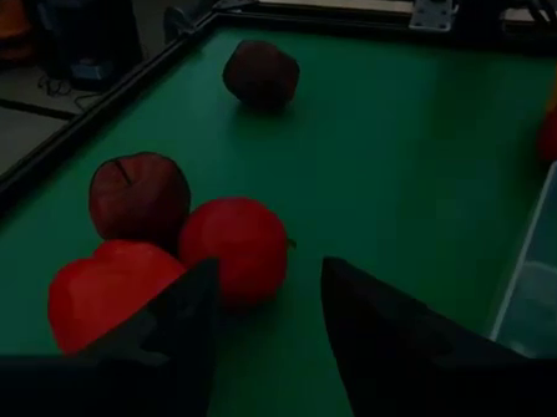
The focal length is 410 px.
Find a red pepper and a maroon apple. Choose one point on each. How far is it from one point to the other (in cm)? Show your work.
Red pepper: at (106, 296), depth ≈ 19.6 cm
Maroon apple: at (140, 196), depth ≈ 24.9 cm
Difference in the image plane ≈ 5.1 cm
Depth difference = 24.9 - 19.6 = 5.3 cm
Straight-line distance = sqrt(difference in the image plane^2 + depth difference^2) = sqrt(5.1^2 + 5.3^2) = 7.4 cm
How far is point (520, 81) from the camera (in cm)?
45.1
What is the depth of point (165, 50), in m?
0.543
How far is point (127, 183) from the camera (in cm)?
24.9
